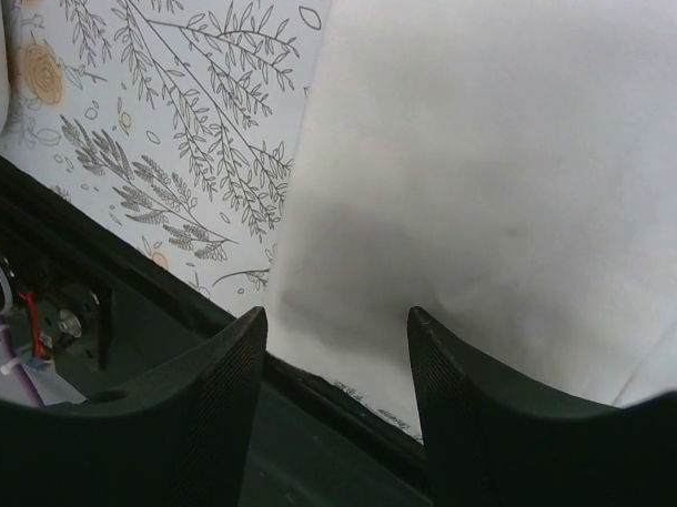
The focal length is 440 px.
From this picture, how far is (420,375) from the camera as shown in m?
0.12

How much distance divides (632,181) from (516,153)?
29mm

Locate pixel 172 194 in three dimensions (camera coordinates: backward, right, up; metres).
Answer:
(-0.192, -0.073, 0.026)

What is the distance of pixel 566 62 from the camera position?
0.11 meters

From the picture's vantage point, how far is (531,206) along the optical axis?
0.12 meters

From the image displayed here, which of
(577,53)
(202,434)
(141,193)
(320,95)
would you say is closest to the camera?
(202,434)

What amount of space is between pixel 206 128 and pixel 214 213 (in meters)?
0.04

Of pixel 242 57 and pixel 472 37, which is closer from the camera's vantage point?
pixel 472 37

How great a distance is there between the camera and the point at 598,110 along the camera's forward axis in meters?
0.11

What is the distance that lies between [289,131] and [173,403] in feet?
0.35

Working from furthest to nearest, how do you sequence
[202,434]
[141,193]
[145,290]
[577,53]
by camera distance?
[145,290]
[141,193]
[577,53]
[202,434]

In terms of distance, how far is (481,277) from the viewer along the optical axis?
0.14 m

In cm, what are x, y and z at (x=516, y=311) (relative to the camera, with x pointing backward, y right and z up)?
(-13.6, 5.6, -1.8)

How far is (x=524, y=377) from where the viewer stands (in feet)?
0.28

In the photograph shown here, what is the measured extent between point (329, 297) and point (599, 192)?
0.10m

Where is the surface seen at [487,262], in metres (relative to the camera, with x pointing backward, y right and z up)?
(-0.135, 0.046, -0.003)

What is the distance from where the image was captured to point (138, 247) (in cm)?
21.8

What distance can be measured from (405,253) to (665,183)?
7.3 cm

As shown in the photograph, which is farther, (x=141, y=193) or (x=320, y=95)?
(x=141, y=193)

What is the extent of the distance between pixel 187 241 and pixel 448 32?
0.14 m

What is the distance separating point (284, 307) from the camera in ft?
0.59

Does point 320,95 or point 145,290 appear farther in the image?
point 145,290

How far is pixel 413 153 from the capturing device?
0.442 ft
